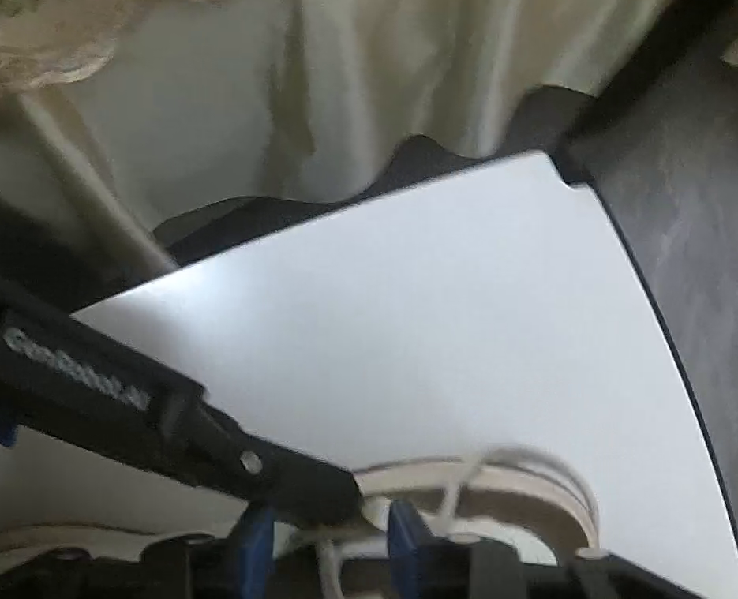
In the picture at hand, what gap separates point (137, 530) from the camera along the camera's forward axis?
0.235 meters

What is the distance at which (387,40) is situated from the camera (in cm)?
39.5

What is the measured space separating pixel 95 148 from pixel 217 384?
190 mm

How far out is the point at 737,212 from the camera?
2.402ft

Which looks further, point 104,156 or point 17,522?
point 104,156

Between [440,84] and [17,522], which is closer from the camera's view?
[17,522]

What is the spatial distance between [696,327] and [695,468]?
0.513 m

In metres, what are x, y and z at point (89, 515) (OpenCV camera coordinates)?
(-0.129, 0.097, 0.237)

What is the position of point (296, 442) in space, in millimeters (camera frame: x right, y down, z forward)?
(-32, 62, 252)

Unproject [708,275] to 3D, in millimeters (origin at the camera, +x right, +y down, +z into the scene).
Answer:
(462, -45, 710)

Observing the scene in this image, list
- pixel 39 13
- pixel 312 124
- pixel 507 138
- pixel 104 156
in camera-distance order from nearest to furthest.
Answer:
pixel 39 13 → pixel 104 156 → pixel 312 124 → pixel 507 138

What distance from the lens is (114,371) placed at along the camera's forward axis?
4.27 inches

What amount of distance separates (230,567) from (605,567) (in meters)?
0.059

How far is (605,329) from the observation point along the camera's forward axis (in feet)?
0.893

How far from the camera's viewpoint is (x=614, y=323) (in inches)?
10.75

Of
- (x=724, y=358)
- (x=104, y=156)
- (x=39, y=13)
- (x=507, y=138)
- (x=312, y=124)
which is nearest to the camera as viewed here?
(x=39, y=13)

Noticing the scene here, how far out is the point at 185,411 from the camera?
0.378 ft

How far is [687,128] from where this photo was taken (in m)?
0.760

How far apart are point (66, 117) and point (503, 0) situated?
302mm

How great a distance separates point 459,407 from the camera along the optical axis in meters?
0.260

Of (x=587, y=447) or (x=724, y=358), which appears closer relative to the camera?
(x=587, y=447)

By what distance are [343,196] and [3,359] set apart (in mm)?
415

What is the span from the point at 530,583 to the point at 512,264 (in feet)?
0.695
